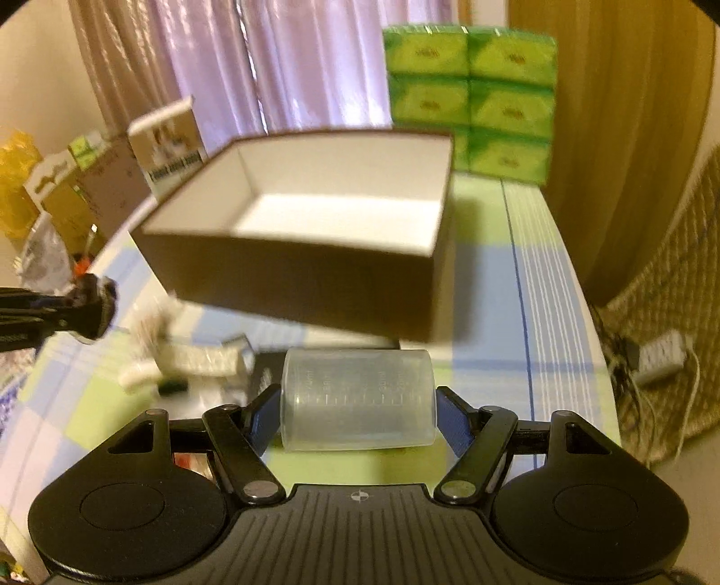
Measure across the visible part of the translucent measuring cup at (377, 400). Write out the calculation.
True size: about 6.2 cm
Edge pixels: (280, 400), (435, 400)
Size in the image = 435 - 280 = 155 px
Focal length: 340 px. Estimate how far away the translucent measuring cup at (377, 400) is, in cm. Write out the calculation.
Distance from the camera = focal length * true size / size in the image = 340 * 6.2 / 155 = 13.6 cm
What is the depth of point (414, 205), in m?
0.458
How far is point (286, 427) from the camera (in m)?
0.127
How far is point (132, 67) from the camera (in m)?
1.065
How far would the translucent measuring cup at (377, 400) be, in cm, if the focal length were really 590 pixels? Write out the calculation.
Distance from the camera = focal length * true size / size in the image = 590 * 6.2 / 155 = 23.6 cm
